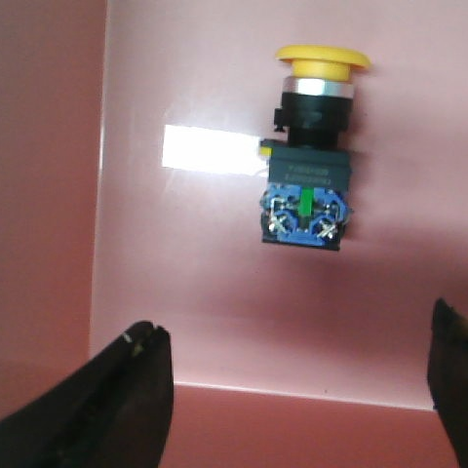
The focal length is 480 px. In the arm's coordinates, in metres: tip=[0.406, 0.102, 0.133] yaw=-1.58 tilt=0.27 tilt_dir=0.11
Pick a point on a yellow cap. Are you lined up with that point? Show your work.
Yellow cap: at (324, 62)
Going straight down, the gripper lands at: (304, 269)
Offset right in the picture ≈ 0.010 m
Offset up in the picture ≈ 0.085 m
Picture right, in the arm's axes = (cos(yaw), sin(yaw)) = (cos(-1.58), sin(-1.58)) = (-0.009, -1.000)
Picture up, in the arm's axes = (-sin(yaw), cos(yaw)) = (1.000, -0.009)
Move = offset right * picture right + offset up * picture up = 0.010 * (-0.009, -1.000) + 0.085 * (1.000, -0.009) = (0.085, -0.011) m
Target = tip + move = (0.406, 0.102) + (0.085, -0.011) = (0.491, 0.091) m
Length of the move = sqrt(0.085^2 + (-0.011)^2) = 0.086 m
Lined up (within 0.02 m)? 0.086 >= 0.02, so no
